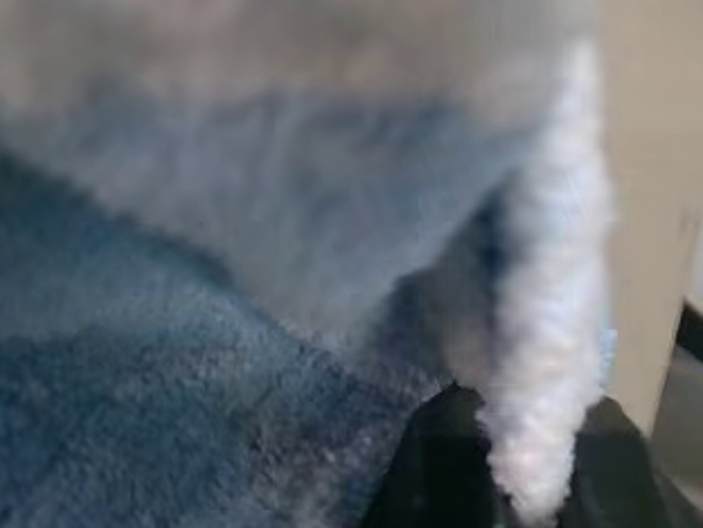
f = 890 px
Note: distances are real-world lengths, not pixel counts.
[request] Report the point-to-point distance between the spot at pixel 348,490 and the spot at pixel 692,183.
[reply] Roughly 189 mm in a straight line.
[request] What depth does the camera see the spot at pixel 348,490 at?
[reply] Close to 88 mm.
[request] Looking at this photo, what's the depth of the spot at pixel 692,183?
[reply] The depth is 244 mm.
[request] Kindly provide the distance between the spot at pixel 526,495 and the spot at pixel 478,513.
[reply] Just about 6 mm.
